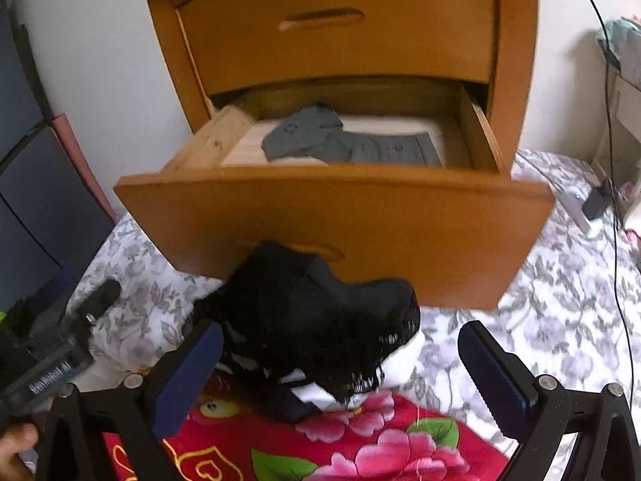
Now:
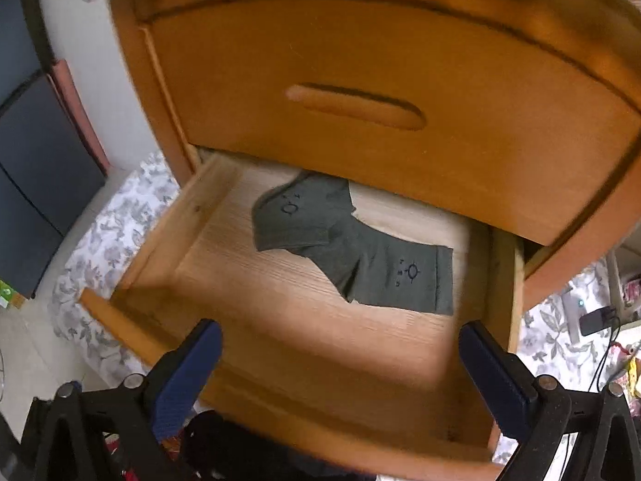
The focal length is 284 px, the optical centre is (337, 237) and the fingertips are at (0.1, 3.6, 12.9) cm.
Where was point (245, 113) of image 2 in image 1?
[251, 50]
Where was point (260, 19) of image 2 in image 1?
out of view
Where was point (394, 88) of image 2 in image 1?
[339, 3]
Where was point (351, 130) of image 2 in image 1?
[321, 36]
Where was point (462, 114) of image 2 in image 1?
[381, 3]
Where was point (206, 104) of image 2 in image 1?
[223, 54]
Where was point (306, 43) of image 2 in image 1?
out of view
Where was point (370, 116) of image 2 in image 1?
[330, 24]
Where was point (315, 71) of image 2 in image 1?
[293, 8]
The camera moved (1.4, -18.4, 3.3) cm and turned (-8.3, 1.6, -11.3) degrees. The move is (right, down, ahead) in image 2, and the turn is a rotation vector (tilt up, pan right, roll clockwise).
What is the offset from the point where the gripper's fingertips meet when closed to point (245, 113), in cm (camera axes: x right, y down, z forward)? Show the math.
In image 1: (251, 50)
Lens distortion: too large to triangulate
Depth by eye ≈ 21.1 cm
Right of the camera ≈ -7.7 cm
Down from the camera ≈ -10.3 cm
From the fingertips = (right, down, depth) − fingertips = (-7.7, -10.3, 21.1) − (0.1, 3.6, 12.9) = (-7.8, -13.9, 8.2) cm
Would closing now pinch that exact spot? no
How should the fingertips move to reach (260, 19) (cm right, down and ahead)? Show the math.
In image 1: out of view, so can't triangulate
Depth by eye ≈ 13.6 cm
Right of the camera ≈ -5.0 cm
Down from the camera ≈ -13.9 cm
From the fingertips = (right, down, depth) − fingertips = (-5.0, -13.9, 13.6) − (0.1, 3.6, 12.9) = (-5.1, -17.5, 0.7) cm
Would closing now pinch that exact spot? no
